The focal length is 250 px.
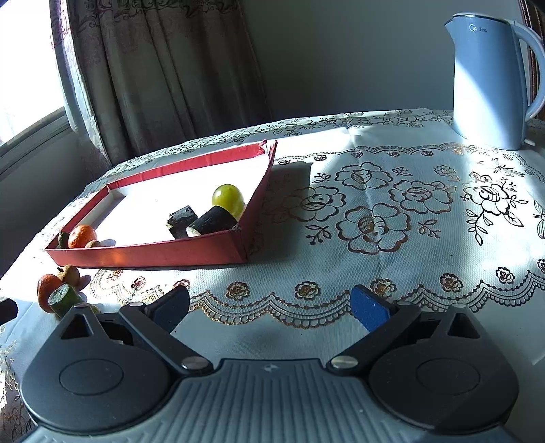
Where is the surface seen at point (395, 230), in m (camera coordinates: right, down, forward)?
(0.107, 0.003, 0.198)

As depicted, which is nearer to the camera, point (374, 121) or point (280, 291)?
point (280, 291)

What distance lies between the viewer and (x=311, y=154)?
0.368 metres

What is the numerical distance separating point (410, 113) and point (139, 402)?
24.48 inches

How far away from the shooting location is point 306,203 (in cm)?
26.2

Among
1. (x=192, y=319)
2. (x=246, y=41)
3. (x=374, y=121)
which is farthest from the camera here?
(x=246, y=41)

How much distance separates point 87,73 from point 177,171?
0.622 meters

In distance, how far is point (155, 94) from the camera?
2.486 ft

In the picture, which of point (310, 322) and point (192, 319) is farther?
point (192, 319)

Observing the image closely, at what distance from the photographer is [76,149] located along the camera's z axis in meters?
0.714

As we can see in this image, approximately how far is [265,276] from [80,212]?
13.80 inches

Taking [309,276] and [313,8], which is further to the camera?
[313,8]

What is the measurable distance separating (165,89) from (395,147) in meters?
0.819

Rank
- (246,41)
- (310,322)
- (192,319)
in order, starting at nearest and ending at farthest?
(310,322), (192,319), (246,41)

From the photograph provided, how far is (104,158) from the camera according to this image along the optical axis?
27.56 inches

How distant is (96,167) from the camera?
730 mm

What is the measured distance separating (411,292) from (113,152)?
876 mm

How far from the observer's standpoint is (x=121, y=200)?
0.400m

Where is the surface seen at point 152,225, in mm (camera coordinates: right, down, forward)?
(-148, -2, 300)

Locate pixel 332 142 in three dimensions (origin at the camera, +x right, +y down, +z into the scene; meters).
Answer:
(0.101, -0.136, 0.390)

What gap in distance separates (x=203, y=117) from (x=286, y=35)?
0.595m

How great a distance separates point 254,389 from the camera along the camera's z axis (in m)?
0.048

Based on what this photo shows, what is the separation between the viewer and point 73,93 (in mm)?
594
